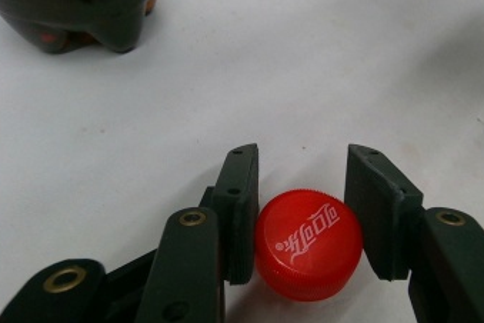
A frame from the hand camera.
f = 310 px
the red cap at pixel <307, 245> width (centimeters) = 2.9
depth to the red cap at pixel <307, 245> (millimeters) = 84
